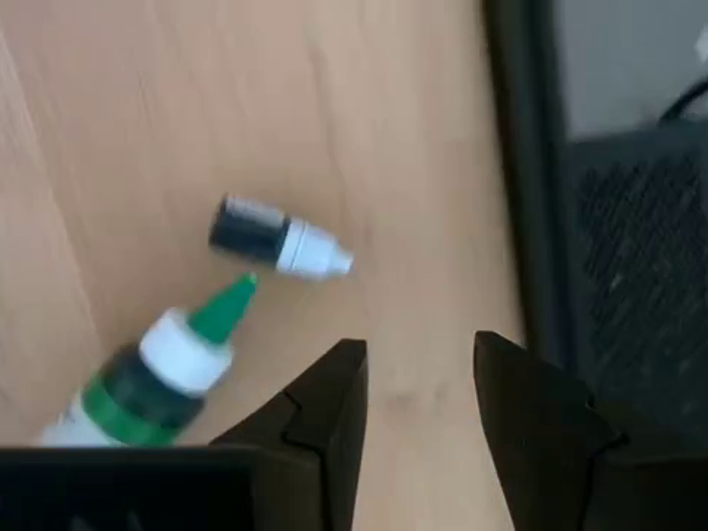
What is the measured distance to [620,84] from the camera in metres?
0.18

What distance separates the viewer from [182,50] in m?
0.16

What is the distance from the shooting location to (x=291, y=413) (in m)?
0.07

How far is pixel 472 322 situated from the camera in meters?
0.18

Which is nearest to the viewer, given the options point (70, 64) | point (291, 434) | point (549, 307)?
point (291, 434)

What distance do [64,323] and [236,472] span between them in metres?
0.16

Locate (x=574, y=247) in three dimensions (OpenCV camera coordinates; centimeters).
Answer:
(8.1, -0.7, 17.0)

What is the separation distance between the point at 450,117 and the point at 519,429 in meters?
0.12

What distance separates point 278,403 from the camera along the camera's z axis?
69 millimetres

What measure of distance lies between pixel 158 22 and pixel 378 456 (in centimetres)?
17.1

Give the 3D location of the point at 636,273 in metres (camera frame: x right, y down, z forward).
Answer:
(0.111, 0.003, 0.180)

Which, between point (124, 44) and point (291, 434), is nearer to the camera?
point (291, 434)

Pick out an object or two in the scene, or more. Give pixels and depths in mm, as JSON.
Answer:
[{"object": "tiny dark vial", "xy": [275, 235], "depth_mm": 150}]

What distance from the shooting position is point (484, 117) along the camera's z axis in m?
0.17

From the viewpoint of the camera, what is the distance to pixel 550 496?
0.07 metres

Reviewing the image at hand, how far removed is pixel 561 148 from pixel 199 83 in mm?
125

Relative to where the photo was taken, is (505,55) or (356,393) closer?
(356,393)

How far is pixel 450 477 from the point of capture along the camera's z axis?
189 millimetres
